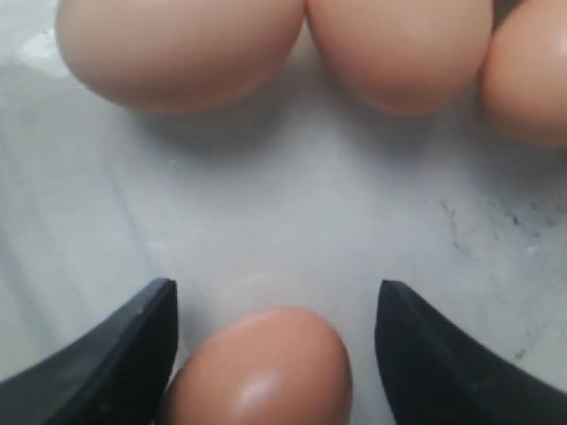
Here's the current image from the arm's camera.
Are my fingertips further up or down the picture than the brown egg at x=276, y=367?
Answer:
Up.
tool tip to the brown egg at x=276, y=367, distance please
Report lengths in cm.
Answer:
Roughly 3.0 centimeters.
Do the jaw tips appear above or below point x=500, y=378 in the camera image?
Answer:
Above.
